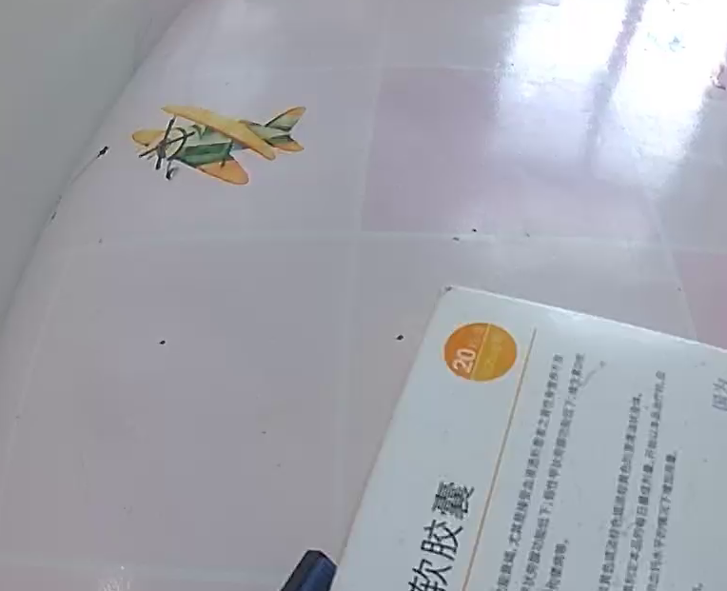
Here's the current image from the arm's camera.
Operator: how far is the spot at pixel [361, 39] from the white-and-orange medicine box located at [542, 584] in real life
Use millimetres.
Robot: ~249 millimetres
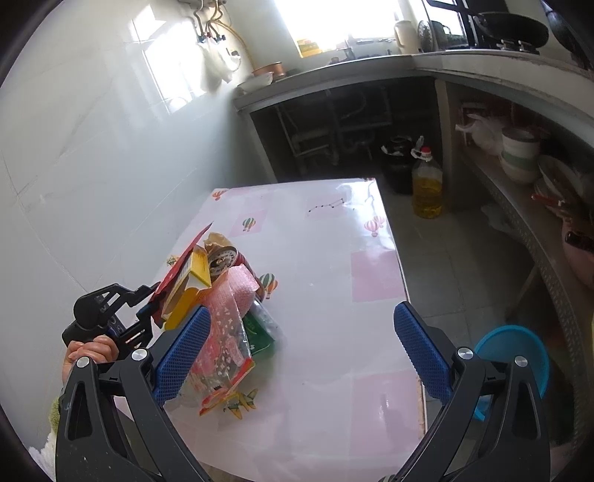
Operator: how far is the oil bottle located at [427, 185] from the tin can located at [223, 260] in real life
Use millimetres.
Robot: ~995 millimetres
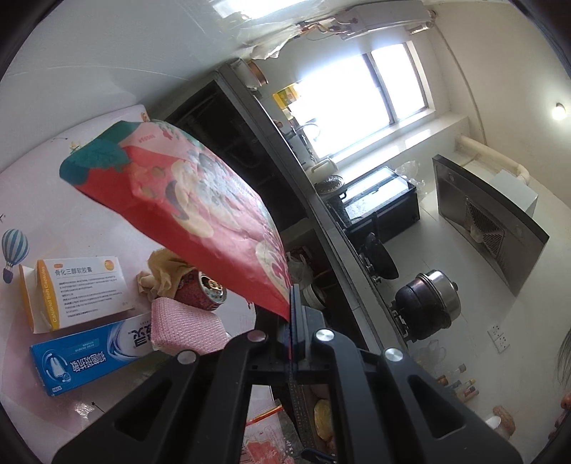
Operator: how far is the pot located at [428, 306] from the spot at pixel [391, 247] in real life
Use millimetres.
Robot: ~788 millimetres
